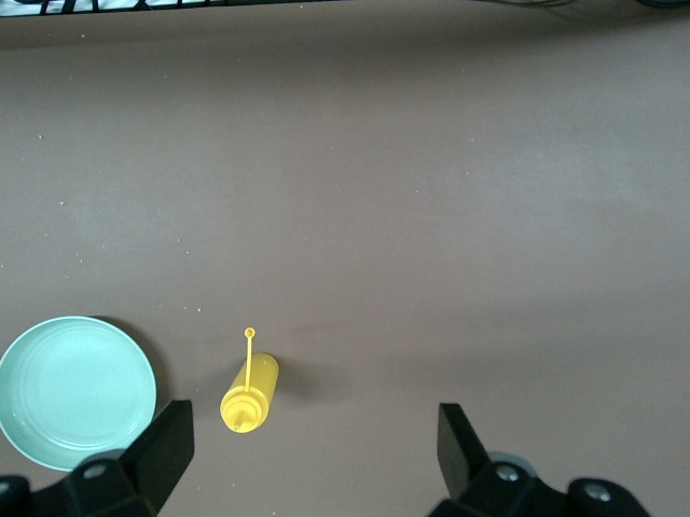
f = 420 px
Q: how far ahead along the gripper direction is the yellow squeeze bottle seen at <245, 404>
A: It's 0.234 m.
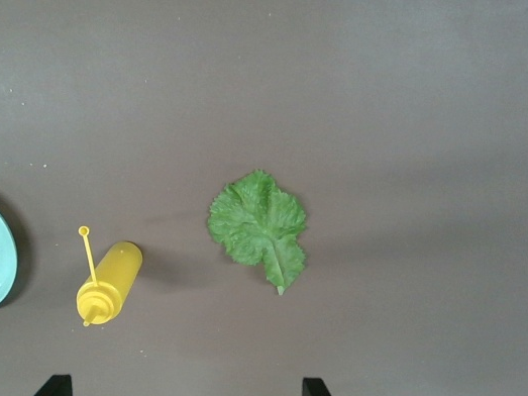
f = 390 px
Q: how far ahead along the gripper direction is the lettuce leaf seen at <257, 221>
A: It's 0.348 m.
